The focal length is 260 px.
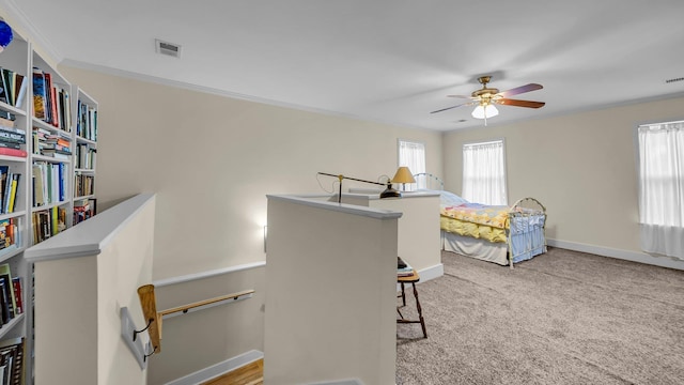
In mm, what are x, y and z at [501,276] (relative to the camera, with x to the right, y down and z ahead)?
(2151, 1129, 3443)

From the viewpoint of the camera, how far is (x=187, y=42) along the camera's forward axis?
2141mm

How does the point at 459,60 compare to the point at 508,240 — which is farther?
the point at 508,240

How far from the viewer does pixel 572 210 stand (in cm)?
450

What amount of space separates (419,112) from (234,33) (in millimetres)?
3250

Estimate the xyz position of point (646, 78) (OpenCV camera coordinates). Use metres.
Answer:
(3.47, -1.30, 2.92)

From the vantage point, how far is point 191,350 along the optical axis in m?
3.06

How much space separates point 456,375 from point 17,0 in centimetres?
376

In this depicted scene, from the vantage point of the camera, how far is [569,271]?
3.57m

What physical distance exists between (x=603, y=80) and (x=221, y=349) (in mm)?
5626

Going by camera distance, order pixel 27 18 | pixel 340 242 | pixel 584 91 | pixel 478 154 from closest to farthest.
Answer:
pixel 340 242 → pixel 27 18 → pixel 584 91 → pixel 478 154

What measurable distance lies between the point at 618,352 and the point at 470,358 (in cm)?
112

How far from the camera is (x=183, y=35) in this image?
2.04m

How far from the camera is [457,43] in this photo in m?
2.14

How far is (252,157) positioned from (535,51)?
3.31 meters

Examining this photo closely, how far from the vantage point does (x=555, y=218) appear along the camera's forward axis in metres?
4.72

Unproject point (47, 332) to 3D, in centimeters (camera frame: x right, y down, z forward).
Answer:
(-95, 45, 83)

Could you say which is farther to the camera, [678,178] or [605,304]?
[678,178]

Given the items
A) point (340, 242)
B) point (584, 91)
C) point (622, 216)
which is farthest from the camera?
point (622, 216)

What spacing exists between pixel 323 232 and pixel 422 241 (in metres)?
2.06

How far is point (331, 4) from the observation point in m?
1.67

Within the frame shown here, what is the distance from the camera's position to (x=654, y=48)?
221 centimetres
